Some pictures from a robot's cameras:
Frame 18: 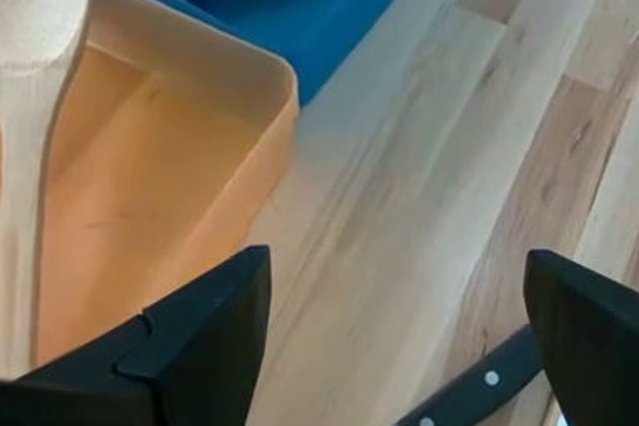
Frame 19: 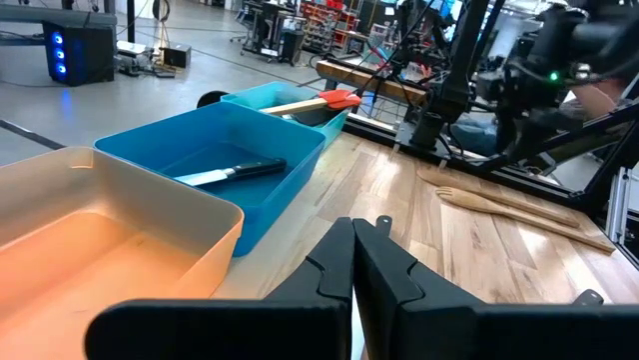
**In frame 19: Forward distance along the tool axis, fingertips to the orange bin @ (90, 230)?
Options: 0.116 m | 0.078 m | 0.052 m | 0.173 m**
0.173 m

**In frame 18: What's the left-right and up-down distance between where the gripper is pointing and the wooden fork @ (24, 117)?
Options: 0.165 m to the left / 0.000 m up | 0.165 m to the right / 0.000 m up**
0.165 m to the left / 0.000 m up

